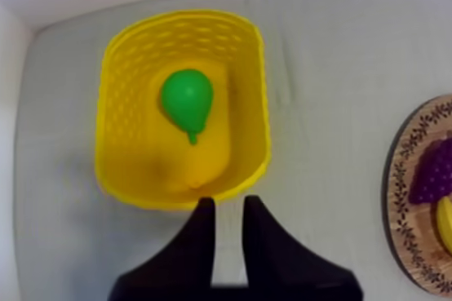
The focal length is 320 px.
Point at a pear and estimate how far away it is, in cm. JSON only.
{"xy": [186, 96], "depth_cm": 38.4}
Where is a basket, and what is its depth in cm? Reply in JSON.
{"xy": [117, 100], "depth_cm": 37.8}
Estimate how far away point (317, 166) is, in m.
0.415
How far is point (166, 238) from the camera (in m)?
0.414
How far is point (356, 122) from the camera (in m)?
0.420
